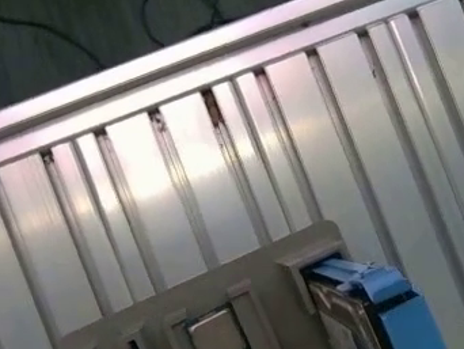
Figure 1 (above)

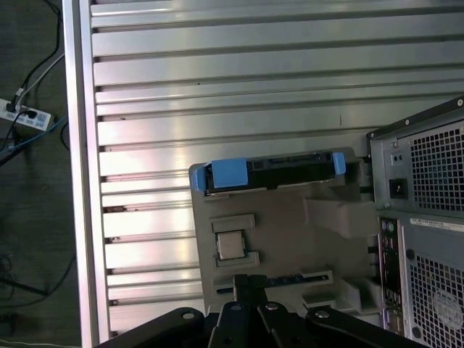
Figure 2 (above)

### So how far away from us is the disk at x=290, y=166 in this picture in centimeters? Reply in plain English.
I'd estimate 22 centimeters.

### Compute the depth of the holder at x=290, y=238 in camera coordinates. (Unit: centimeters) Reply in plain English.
Roughly 37 centimeters.

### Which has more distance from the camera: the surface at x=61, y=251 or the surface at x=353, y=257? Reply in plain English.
The more distant is the surface at x=61, y=251.

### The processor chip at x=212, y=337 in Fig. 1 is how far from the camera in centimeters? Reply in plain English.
The camera is 35 centimeters from the processor chip at x=212, y=337 in Fig. 1.

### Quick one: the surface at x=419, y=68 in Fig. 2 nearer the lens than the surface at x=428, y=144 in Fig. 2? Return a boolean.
False

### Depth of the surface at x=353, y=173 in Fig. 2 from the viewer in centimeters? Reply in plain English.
Somewhere near 35 centimeters.

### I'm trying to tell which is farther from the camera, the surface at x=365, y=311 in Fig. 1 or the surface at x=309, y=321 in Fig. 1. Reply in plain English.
The farther one is the surface at x=309, y=321 in Fig. 1.

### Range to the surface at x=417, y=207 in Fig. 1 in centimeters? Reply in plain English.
Estimated at 38 centimeters.

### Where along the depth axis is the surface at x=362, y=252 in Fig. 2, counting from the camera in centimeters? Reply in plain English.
37 centimeters or so.

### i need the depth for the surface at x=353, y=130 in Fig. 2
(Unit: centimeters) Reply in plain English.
It's roughly 38 centimeters from the lens.

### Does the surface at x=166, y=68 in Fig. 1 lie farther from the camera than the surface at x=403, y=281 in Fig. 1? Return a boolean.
True

